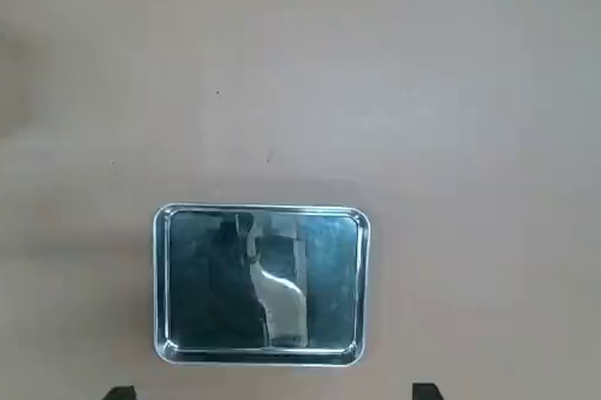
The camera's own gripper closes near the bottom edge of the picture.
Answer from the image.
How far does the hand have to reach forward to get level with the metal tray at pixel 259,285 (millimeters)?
428 millimeters
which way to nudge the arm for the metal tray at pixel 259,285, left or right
left
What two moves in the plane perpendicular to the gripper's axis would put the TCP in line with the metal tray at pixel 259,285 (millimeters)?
left: 50 millimeters, down: 72 millimeters
